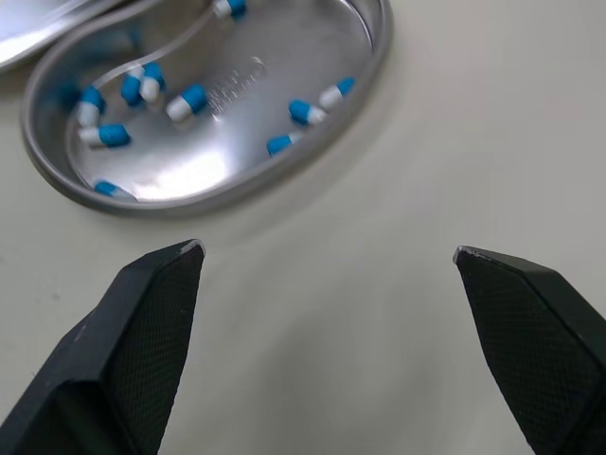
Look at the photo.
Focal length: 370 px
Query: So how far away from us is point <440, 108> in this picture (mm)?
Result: Around 178 millimeters.
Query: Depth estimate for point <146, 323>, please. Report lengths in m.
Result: 0.064 meters or so.
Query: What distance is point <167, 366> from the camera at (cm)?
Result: Maybe 7.3 centimeters.
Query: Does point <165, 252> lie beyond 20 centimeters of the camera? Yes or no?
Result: No
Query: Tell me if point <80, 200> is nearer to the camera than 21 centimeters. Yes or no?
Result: Yes
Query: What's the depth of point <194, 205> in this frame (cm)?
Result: 14.2 centimeters.
